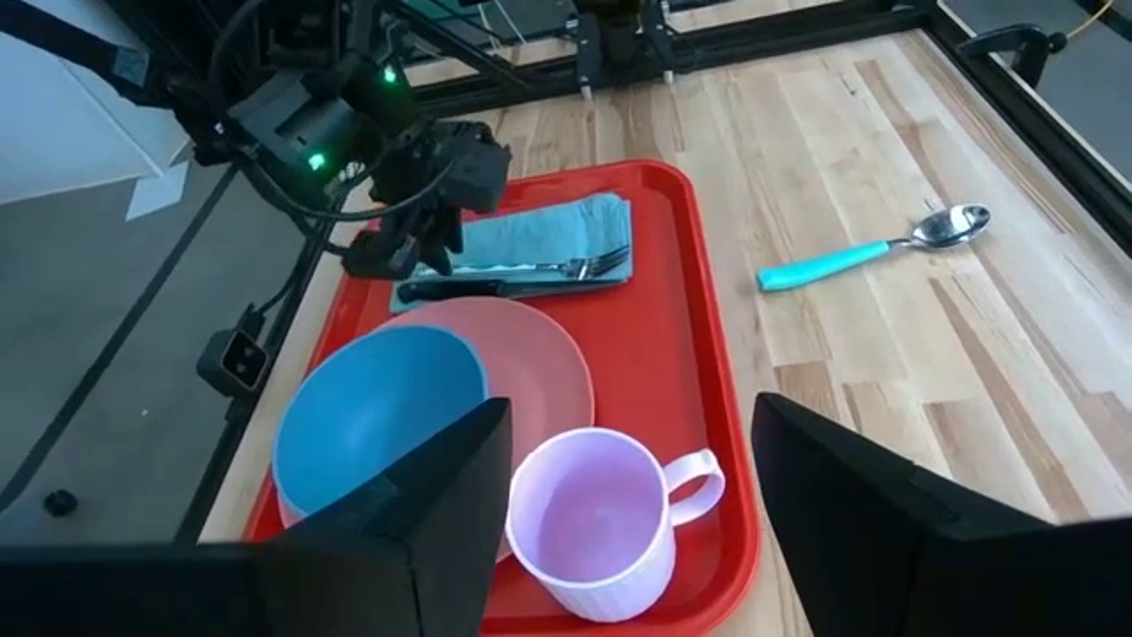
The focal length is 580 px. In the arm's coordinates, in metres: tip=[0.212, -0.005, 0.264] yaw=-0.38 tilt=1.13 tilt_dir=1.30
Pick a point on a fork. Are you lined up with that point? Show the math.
Fork: pixel (584, 268)
Where the gripper would land if lowered vertically: below the picture
Gap right in the picture ≈ -0.061 m
Gap up in the picture ≈ 0.328 m
Picture right, in the arm's axes = (cos(yaw), sin(yaw)) = (cos(-0.38), sin(-0.38)) = (0.929, -0.371)
Picture up, in the arm's axes = (-sin(yaw), cos(yaw)) = (0.371, 0.929)
Move = gap right × picture right + gap up × picture up = -0.061 × (0.929, -0.371) + 0.328 × (0.371, 0.929) = (0.065, 0.327) m
New position = tip + move = (0.212, -0.005) + (0.065, 0.327) = (0.277, 0.322) m
Distance to move = √(0.065² + 0.327²) = 0.333 m
Lined up (within 0.02 m)? 0.333 ≥ 0.02, so no
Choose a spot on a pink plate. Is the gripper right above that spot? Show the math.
Pink plate: pixel (524, 345)
Where the gripper would land if lowered vertically: below the picture
Gap right in the picture ≈ -0.112 m
Gap up in the picture ≈ 0.246 m
Picture right, in the arm's axes = (cos(yaw), sin(yaw)) = (cos(-0.38), sin(-0.38)) = (0.929, -0.371)
Picture up, in the arm's axes = (-sin(yaw), cos(yaw)) = (0.371, 0.929)
Move = gap right × picture right + gap up × picture up = -0.112 × (0.929, -0.371) + 0.246 × (0.371, 0.929) = (-0.013, 0.270) m
New position = tip + move = (0.212, -0.005) + (-0.013, 0.270) = (0.199, 0.265) m
Distance to move = √((-0.013)² + 0.270²) = 0.270 m
Lined up (within 0.02 m)? 0.270 ≥ 0.02, so no
